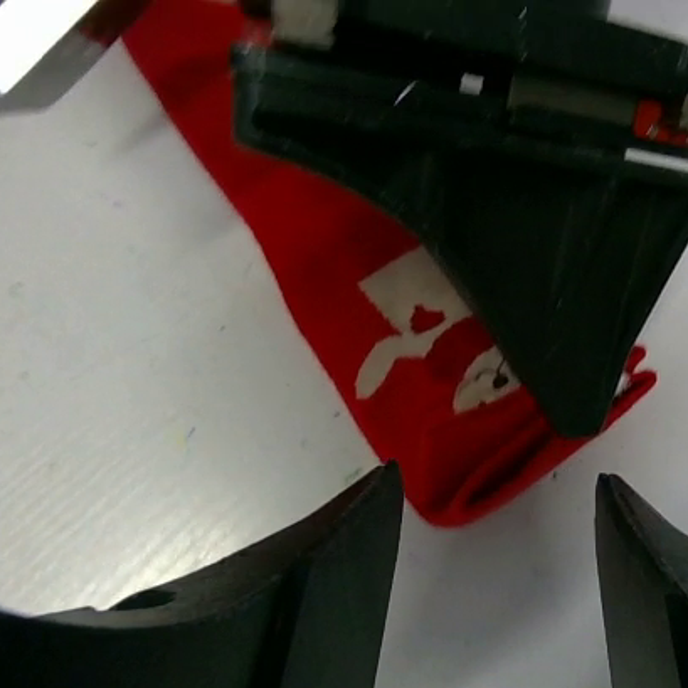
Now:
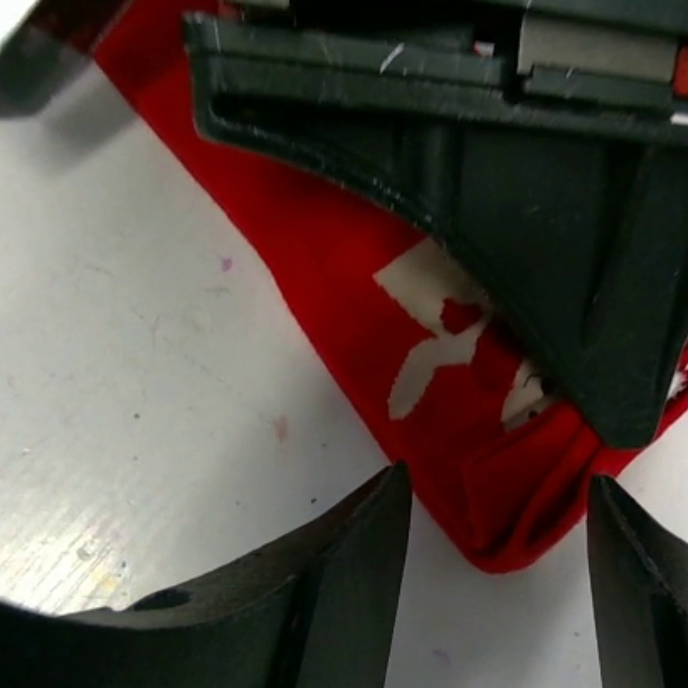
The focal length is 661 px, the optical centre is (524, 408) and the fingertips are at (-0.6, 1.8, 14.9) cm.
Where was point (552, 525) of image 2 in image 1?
[492, 493]
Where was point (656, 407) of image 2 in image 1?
[605, 403]
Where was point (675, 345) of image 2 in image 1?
[623, 350]
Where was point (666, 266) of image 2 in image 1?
[620, 281]
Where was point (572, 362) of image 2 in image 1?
[535, 359]
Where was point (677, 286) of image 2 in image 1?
[627, 299]
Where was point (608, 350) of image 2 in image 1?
[566, 351]
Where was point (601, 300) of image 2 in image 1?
[563, 306]
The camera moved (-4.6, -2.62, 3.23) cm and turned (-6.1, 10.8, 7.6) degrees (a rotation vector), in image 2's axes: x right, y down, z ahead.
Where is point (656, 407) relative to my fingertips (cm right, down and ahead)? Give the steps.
In image 1: (605, 403)
Lens distortion: small
Without the rotation = (605, 403) rotated by (6.1, -10.8, -7.6) degrees = (474, 330)
Disparity in x = 474 − 656 = -182 px
Pixels from centre = 474 − 524 = -50 px
Depth = (focal length × move right − pixels from centre × move ahead) ÷ disparity = (661 × (-4.6) − (-50) × 3.23) ÷ (-182) = (-3040.6 − (-161.5)) ÷ (-182) = -2879.1 ÷ (-182) = 15.8 cm
Right of the camera = (x − centre x) × depth ÷ focal length = (656 − 524) × 15.8 ÷ 661 = 3.2 cm
Down from the camera = (y − centre y) × depth ÷ focal length = (407 − 408) × 15.8 ÷ 661 = 0.0 cm
Offset = (right, down, depth) − fingertips = (3.2, 0.0, 15.8) − (-0.6, 1.8, 14.9) = (3.8, -1.8, 0.9) cm
Between the fingers? no
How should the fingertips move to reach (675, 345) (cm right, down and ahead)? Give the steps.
In image 1: (623, 350)
Lens distortion: small
Without the rotation = (623, 350) rotated by (6.1, -10.8, -7.6) degrees = (485, 275)
Disparity in x = 485 − 675 = -190 px
Pixels from centre = 485 − 524 = -39 px
Depth = (focal length × move right − pixels from centre × move ahead) ÷ disparity = (661 × (-4.6) − (-39) × 3.23) ÷ (-190) = (-3040.6 − (-125.97)) ÷ (-190) = -2914.63 ÷ (-190) = 15.3 cm
Right of the camera = (x − centre x) × depth ÷ focal length = (675 − 524) × 15.3 ÷ 661 = 3.5 cm
Down from the camera = (y − centre y) × depth ÷ focal length = (345 − 408) × 15.3 ÷ 661 = -1.5 cm
Offset = (right, down, depth) − fingertips = (3.5, -1.5, 15.3) − (-0.6, 1.8, 14.9) = (4.1, -3.3, 0.4) cm
Between the fingers? no
